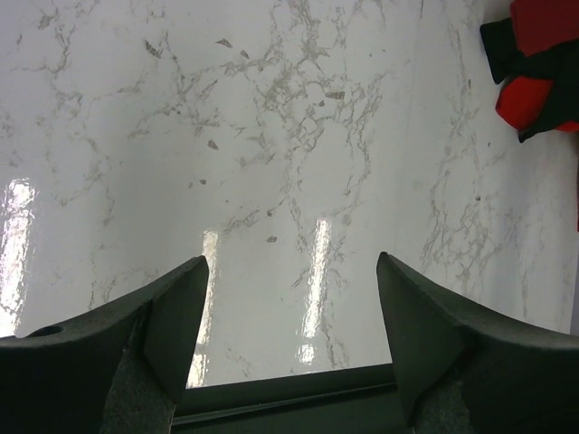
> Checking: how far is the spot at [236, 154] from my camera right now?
~324 millimeters
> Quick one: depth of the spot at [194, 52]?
~300 millimeters
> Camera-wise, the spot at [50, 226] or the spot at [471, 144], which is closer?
The spot at [50, 226]
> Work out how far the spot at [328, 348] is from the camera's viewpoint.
~389 millimeters
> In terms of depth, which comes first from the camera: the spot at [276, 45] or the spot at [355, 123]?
The spot at [276, 45]
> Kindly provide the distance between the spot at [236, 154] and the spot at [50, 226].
~156 millimeters
